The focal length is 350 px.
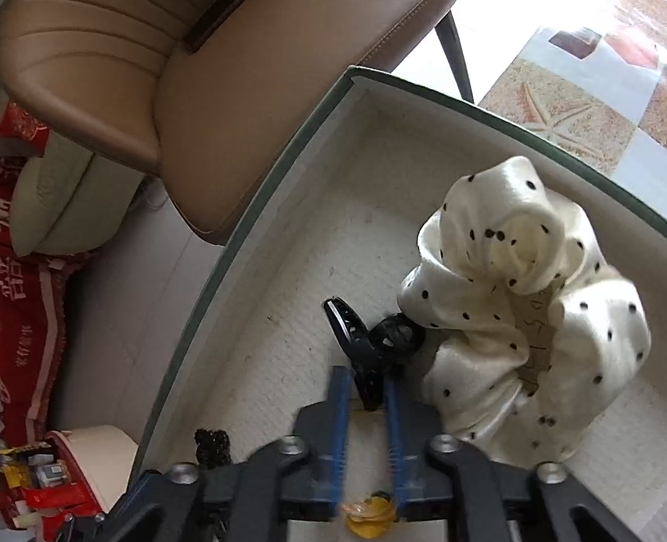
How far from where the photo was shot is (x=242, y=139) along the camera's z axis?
1.196ft

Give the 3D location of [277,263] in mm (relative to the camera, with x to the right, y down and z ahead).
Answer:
(-25, -4, 154)

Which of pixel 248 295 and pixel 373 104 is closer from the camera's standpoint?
pixel 373 104

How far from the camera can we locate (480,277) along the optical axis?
0.090 meters

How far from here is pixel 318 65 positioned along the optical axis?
1.106 feet

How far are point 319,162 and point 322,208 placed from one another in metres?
0.022

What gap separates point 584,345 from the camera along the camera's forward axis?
6.3cm

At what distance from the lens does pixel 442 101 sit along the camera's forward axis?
0.105 meters

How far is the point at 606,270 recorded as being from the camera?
2.64 inches

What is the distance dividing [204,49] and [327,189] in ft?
1.586

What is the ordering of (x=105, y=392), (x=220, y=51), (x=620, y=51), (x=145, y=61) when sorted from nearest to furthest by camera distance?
(x=620, y=51), (x=220, y=51), (x=145, y=61), (x=105, y=392)

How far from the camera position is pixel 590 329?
0.203 ft

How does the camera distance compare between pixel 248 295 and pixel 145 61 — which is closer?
pixel 248 295

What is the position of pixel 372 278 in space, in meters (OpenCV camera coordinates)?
(0.015, 0.003, 0.138)

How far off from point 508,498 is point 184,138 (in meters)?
0.495

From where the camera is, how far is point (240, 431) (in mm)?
159

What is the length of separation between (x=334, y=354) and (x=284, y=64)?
35.5cm

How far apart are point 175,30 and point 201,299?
64.8 cm

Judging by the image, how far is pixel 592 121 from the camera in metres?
0.108

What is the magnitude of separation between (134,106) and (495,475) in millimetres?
639

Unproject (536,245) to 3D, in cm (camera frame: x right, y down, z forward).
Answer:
(4.9, -0.7, 7.5)

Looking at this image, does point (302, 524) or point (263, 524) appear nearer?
point (263, 524)

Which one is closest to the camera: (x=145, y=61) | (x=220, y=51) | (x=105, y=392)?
(x=220, y=51)
